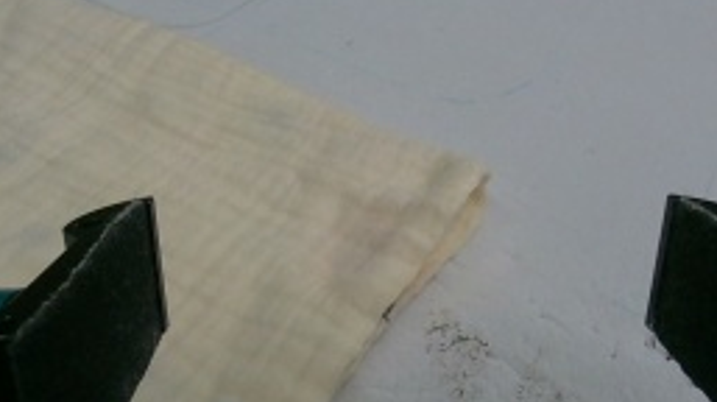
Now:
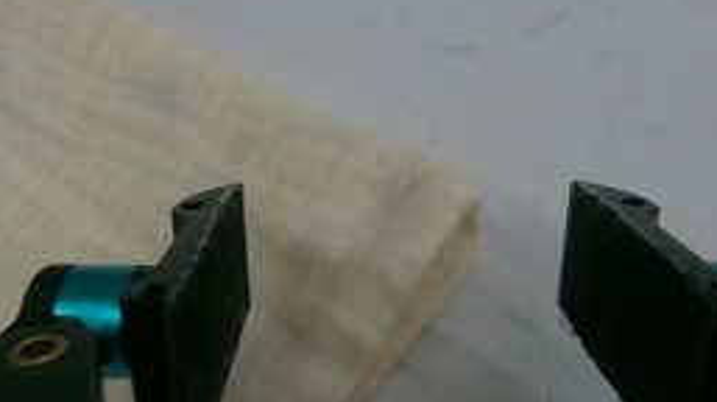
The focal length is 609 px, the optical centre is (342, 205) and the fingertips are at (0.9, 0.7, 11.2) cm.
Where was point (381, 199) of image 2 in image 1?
[427, 177]
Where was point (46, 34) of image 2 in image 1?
[187, 79]
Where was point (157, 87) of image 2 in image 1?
[271, 112]
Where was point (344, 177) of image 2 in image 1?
[404, 164]
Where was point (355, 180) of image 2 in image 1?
[411, 166]
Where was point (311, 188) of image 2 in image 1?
[383, 169]
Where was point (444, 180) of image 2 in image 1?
[468, 161]
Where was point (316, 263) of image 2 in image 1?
[390, 209]
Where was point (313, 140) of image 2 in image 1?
[382, 143]
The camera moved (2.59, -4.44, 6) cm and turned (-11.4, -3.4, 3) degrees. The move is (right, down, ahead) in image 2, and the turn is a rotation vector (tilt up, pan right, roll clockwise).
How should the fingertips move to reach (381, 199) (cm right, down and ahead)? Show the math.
Match in image 1: (427, 177)
Lens distortion: small
Without the rotation = (427, 177) rotated by (11.4, 3.4, -3) degrees = (463, 46)
Disparity in y = 46 − 199 = -153 px
Pixels from centre = 46 − 205 = -159 px
Depth = (focal length × move down − pixels from centre × move ahead) / disparity = (609 × (-4.44) − (-159) × 6) / (-153) = (-2703.96 − (-954)) / (-153) = -1749.96 / (-153) = 11.4 cm
Right of the camera = (x − centre x) × depth / focal length = (381 − 342) × 11.4 / 609 = 0.7 cm
Down from the camera = (y − centre y) × depth / focal length = (199 − 205) × 11.4 / 609 = -0.1 cm
Offset = (right, down, depth) − fingertips = (0.7, -0.1, 11.4) − (0.9, 0.7, 11.2) = (-0.2, -0.8, 0.2) cm
Would closing now pinch that exact spot? yes
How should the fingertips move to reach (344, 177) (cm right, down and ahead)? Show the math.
Match in image 1: (404, 164)
Lens distortion: small
Without the rotation = (404, 164) rotated by (11.4, 3.4, -3) degrees = (438, 34)
Disparity in y = 34 − 177 = -143 px
Pixels from centre = 34 − 205 = -171 px
Depth = (focal length × move down − pixels from centre × move ahead) / disparity = (609 × (-4.44) − (-171) × 6) / (-143) = (-2703.96 − (-1026)) / (-143) = -1677.96 / (-143) = 11.7 cm
Right of the camera = (x − centre x) × depth / focal length = (344 − 342) × 11.7 / 609 = 0.0 cm
Down from the camera = (y − centre y) × depth / focal length = (177 − 205) × 11.7 / 609 = -0.5 cm
Offset = (right, down, depth) − fingertips = (0.0, -0.5, 11.7) − (0.9, 0.7, 11.2) = (-0.9, -1.2, 0.5) cm
Would closing now pinch that exact spot? maybe
